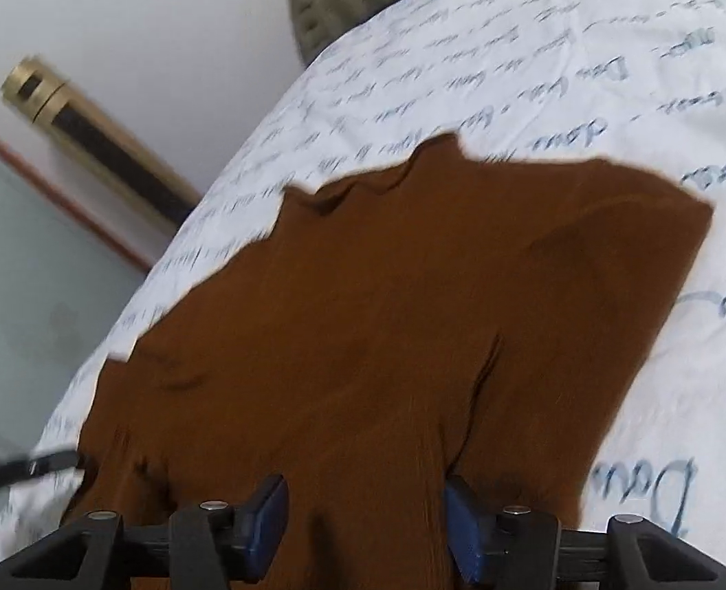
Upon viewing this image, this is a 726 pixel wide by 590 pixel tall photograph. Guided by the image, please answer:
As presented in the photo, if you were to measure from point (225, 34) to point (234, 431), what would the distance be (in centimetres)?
118.3

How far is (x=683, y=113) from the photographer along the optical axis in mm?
207

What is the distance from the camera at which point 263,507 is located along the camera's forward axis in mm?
106

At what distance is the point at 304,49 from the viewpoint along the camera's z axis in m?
1.166

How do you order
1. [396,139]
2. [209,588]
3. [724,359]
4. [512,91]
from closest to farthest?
[209,588], [724,359], [512,91], [396,139]

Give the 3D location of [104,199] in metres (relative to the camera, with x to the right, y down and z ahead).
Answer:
(-0.735, -0.295, 1.321)

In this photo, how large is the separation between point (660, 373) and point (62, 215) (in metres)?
1.496

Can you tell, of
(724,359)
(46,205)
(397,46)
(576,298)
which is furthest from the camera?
(46,205)

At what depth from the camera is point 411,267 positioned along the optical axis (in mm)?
258

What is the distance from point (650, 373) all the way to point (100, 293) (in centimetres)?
133.4

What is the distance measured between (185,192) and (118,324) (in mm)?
671

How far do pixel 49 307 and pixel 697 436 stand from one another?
1236 millimetres

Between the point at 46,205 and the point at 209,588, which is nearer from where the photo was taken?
the point at 209,588

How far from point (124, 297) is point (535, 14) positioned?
124.1 centimetres

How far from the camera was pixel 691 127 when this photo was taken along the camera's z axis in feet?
0.648

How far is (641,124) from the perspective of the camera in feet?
0.734

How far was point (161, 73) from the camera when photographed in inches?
45.98

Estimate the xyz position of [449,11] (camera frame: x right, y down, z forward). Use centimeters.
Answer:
(9.8, -33.5, 52.8)

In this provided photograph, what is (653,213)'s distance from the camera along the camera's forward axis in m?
0.165

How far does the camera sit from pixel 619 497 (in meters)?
0.128

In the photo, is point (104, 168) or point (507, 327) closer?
point (507, 327)

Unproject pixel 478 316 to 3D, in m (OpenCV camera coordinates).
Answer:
(0.047, 0.008, 0.205)

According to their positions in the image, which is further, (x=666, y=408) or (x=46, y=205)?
(x=46, y=205)
